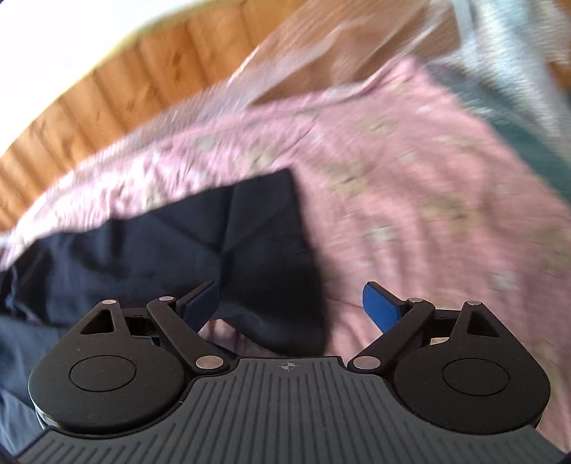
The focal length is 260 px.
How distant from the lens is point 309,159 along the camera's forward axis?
0.301m

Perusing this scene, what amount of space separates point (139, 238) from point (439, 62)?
1.762 ft

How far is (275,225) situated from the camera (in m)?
0.248

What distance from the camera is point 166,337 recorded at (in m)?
0.070

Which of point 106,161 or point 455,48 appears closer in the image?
point 455,48

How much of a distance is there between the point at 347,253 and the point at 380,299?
0.111 meters

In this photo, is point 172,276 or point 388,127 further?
point 388,127

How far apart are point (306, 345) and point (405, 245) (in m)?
0.114

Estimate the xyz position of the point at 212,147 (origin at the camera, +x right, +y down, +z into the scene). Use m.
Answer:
(-0.109, -0.118, 0.360)

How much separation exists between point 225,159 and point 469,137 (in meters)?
0.317

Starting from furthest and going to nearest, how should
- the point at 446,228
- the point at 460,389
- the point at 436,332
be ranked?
the point at 446,228 → the point at 436,332 → the point at 460,389

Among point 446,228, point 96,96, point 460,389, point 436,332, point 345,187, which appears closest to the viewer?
point 460,389

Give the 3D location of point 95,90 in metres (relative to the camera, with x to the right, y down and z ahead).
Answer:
(-0.336, -0.243, 0.329)

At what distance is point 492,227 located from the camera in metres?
0.198

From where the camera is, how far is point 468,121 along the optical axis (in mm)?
288

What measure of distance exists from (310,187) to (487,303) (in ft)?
0.660

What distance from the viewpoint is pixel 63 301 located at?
0.818 ft

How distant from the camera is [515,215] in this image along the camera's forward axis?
0.644 ft

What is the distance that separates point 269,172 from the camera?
0.299 m

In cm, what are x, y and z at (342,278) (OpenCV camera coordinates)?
(4.1, 3.7, 21.0)

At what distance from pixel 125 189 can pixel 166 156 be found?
8.3cm

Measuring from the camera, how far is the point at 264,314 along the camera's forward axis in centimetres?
20.2

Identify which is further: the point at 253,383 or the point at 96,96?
the point at 96,96
